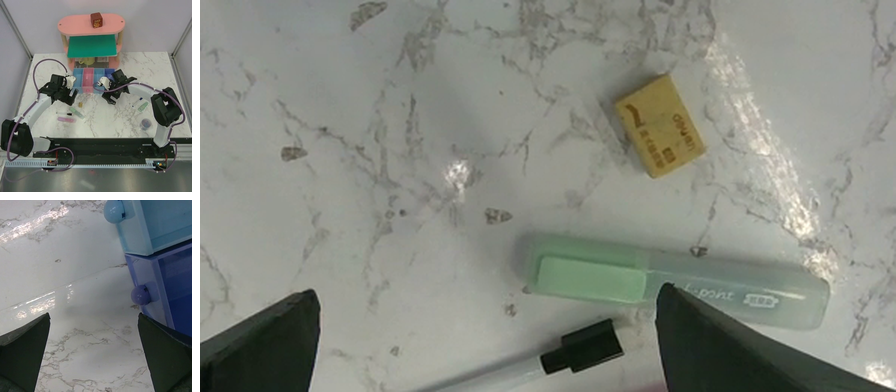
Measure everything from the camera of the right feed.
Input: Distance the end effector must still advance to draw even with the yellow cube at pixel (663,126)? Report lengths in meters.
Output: 0.084m
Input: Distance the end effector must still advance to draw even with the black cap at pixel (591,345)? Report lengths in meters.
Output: 0.036m
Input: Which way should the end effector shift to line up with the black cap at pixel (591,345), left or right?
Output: Right
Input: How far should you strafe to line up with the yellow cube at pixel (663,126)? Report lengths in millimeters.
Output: Right by 64mm
